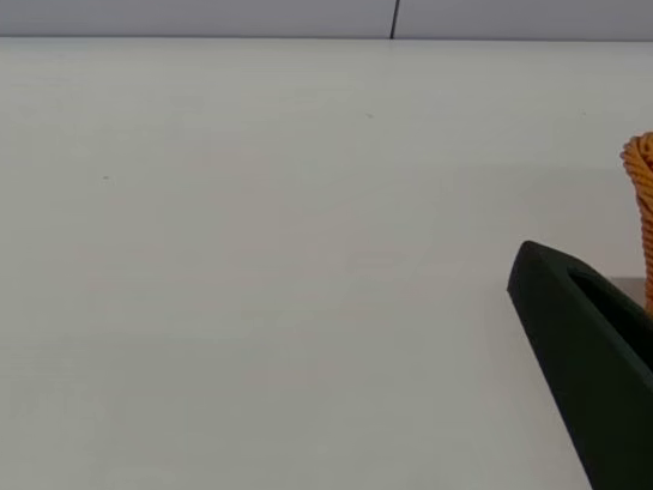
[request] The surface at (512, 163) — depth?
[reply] 58.9 cm.
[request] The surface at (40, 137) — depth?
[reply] 54.8 cm.
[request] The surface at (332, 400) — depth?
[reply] 37.8 cm.
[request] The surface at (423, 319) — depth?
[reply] 43.7 cm.
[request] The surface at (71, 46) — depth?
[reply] 68.1 cm.
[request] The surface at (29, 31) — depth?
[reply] 68.8 cm.
